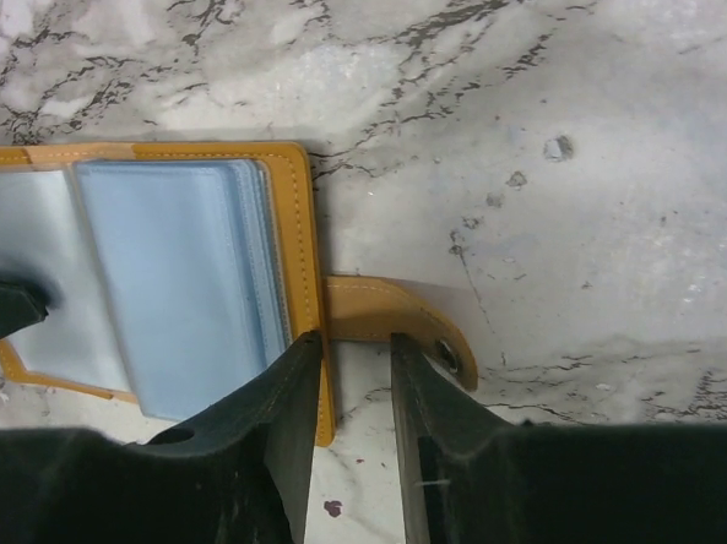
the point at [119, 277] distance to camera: 16 cm
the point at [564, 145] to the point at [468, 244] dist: 3 cm
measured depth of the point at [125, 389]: 20 cm
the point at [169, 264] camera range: 15 cm
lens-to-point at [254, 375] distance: 16 cm
